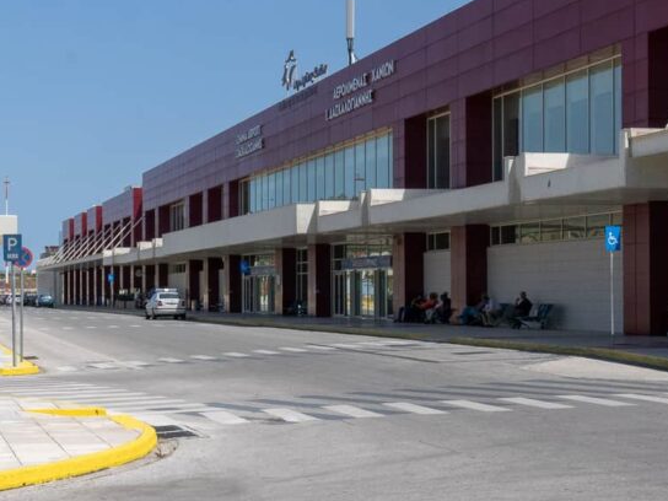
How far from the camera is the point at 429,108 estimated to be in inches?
1936

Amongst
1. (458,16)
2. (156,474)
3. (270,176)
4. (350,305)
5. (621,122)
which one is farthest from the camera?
(270,176)

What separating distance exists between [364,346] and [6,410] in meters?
17.6

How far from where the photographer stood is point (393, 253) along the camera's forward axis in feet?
176

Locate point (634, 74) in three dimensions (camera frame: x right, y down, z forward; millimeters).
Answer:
(8289, -4863, 34757)

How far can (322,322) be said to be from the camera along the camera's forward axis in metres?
54.7

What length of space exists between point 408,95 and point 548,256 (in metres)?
12.2

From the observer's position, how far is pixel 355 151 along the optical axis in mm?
59672

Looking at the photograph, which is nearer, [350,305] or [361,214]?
[361,214]

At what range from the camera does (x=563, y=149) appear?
40.4m

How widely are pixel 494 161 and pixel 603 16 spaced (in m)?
10.2

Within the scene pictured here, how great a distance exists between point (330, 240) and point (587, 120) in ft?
76.9

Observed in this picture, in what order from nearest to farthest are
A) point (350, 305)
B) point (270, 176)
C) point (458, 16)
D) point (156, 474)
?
point (156, 474) < point (458, 16) < point (350, 305) < point (270, 176)

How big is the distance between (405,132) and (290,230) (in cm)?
687

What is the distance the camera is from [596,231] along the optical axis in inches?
1521

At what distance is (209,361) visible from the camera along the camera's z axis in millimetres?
30573

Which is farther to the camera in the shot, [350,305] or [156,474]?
[350,305]

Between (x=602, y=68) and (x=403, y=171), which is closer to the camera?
(x=602, y=68)

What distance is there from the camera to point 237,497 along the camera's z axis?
11.0 meters

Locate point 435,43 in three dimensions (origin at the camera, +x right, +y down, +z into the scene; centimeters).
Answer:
(389, -793, 4834)

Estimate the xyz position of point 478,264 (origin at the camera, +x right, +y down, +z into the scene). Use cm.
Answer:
(525, 51, 4614)

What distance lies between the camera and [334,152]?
62.6 meters

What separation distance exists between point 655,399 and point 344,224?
3228 cm
